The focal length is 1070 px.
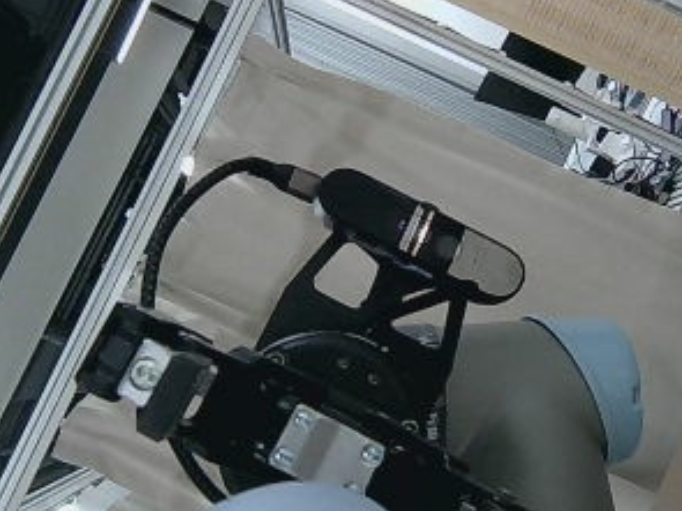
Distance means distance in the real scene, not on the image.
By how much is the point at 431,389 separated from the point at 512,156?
1597 mm

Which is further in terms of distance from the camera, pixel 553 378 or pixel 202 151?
pixel 202 151

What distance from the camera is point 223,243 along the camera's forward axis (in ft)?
6.55

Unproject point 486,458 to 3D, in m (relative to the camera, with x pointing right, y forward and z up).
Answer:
(0.068, 0.493, -0.094)

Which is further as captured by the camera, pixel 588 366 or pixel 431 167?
pixel 431 167

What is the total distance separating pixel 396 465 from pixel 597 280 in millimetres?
1660

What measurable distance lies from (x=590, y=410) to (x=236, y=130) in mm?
1539

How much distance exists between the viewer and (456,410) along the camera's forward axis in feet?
1.66

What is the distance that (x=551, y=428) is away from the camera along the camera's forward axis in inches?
19.32

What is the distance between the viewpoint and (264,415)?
33.2cm

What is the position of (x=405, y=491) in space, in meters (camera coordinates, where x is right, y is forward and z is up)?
(0.020, 0.326, -0.072)

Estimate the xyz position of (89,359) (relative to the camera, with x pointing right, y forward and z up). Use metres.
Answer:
(-0.072, 0.312, -0.030)

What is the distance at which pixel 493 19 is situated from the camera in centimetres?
192.2

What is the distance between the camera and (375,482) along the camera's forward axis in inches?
12.90

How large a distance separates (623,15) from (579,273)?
47.0 centimetres

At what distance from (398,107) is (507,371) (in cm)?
152.7

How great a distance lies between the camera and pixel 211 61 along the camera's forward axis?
6.427 feet

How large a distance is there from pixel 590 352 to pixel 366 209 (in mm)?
173

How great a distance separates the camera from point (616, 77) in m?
1.91

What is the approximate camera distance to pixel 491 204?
1956 mm
